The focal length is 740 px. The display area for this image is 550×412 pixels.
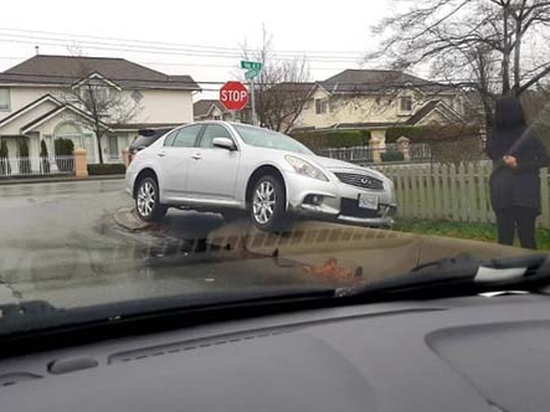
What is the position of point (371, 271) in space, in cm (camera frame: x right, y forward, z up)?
(67, 510, -45)

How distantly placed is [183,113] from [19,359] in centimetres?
620

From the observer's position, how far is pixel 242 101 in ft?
22.8

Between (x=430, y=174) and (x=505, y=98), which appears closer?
(x=505, y=98)

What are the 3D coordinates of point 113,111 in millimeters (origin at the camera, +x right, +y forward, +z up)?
(-1395, 6392, 821)

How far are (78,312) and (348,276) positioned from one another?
10.6ft

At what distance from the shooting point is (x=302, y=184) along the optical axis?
7.54 m

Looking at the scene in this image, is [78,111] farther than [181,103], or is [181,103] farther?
[181,103]

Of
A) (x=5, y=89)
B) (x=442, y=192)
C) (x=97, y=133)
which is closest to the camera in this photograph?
(x=5, y=89)

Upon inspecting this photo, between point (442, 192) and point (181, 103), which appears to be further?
point (442, 192)

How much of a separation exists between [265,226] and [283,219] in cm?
21

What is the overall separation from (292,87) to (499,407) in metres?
5.11

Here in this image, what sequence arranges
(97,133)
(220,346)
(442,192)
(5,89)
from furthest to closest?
1. (442,192)
2. (97,133)
3. (5,89)
4. (220,346)

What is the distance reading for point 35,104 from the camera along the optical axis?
6.21 meters

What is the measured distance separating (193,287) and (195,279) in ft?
2.25

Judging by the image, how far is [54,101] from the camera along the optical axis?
590 centimetres

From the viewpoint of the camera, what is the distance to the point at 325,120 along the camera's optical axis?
7.94 metres

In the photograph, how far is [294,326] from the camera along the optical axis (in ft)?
8.02

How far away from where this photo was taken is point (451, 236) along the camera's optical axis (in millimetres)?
7102

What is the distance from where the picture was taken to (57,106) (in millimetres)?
6005

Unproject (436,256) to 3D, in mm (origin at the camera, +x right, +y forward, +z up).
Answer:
(1156, 5271, -360)

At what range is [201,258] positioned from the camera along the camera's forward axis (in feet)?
21.8

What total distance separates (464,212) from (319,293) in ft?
20.6
